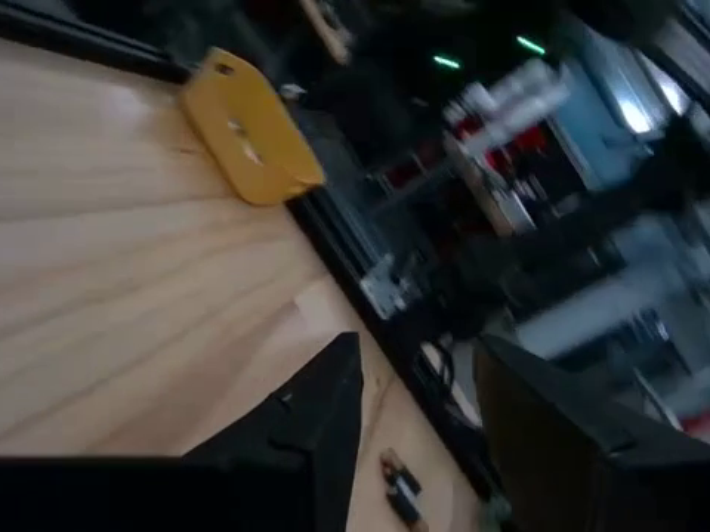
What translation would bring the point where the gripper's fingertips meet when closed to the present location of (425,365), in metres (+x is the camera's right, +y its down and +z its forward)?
(0.073, 0.104, 0.481)

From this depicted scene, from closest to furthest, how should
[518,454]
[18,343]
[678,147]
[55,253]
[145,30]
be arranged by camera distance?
1. [518,454]
2. [18,343]
3. [55,253]
4. [678,147]
5. [145,30]

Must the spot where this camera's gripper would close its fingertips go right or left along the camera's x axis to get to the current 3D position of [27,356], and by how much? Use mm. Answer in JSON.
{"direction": "left", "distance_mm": 162}

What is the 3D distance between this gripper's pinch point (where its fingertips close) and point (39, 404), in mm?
188

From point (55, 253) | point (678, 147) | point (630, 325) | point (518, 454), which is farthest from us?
point (630, 325)

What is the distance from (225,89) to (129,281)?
299 mm

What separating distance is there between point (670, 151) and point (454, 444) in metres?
0.400

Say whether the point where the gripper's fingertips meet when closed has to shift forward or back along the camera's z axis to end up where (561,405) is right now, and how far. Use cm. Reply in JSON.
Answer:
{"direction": "back", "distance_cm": 4.0}

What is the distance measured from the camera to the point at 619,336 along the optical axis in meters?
4.185

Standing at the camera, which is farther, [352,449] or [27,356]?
[27,356]

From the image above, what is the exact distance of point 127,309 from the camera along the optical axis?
282mm

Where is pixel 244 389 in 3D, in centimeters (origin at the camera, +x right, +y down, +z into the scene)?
(-7.5, 8.4, 32.8)

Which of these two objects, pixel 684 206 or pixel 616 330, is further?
pixel 616 330

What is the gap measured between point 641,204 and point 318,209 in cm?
35.8

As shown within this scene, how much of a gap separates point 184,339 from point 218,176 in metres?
0.201

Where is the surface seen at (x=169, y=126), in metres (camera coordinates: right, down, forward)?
(-0.166, -0.125, 0.435)

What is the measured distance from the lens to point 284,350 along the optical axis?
15.51 inches

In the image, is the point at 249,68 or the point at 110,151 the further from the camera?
the point at 249,68

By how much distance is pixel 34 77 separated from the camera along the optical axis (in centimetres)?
32.3

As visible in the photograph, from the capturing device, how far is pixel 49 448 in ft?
0.675

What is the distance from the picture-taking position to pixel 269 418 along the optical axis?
0.219 ft

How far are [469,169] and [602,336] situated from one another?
284.6 cm

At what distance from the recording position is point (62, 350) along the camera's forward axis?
0.771 ft

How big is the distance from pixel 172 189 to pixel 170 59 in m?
0.164

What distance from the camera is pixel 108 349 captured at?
0.842ft

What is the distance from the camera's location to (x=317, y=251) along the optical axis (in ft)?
1.836

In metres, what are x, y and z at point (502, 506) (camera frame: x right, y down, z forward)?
(0.169, 0.276, 0.537)
